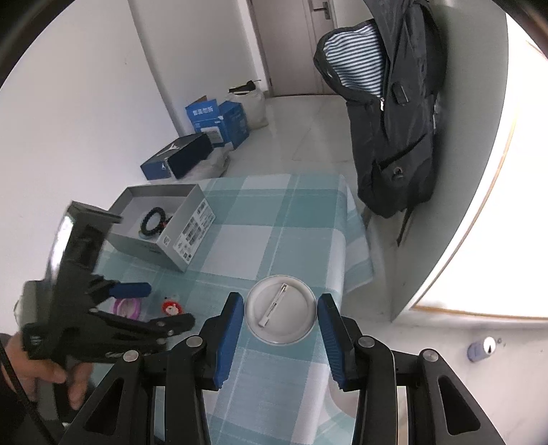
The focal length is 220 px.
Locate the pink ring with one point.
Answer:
(127, 306)

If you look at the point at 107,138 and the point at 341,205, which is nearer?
the point at 341,205

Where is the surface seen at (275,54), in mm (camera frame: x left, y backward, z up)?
(-1, -1878, 1817)

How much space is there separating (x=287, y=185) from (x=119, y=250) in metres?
0.30

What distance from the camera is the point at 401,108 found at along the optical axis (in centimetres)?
27.1

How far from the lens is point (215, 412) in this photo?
137mm

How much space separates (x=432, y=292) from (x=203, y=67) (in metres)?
1.88

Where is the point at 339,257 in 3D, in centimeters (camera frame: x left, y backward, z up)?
(-6.8, -22.2, -3.6)

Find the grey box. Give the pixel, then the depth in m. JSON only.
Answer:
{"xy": [189, 233], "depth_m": 0.260}

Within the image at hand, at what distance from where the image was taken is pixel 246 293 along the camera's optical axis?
218 mm

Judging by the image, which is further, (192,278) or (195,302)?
(192,278)

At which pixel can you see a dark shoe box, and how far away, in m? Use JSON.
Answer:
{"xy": [175, 156], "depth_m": 0.983}

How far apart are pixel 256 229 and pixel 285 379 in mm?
177

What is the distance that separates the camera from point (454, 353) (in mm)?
376

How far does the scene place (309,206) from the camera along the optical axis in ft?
0.92

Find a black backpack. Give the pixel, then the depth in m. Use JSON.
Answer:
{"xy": [390, 118], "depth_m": 0.296}

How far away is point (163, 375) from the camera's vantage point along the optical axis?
5.8 centimetres

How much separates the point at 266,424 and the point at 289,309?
0.12 m

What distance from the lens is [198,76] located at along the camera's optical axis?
1.32 m

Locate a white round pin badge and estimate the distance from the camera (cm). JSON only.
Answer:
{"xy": [281, 316], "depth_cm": 11.4}

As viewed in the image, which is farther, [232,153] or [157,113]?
[232,153]

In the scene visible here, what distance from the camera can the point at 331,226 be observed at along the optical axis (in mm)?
251
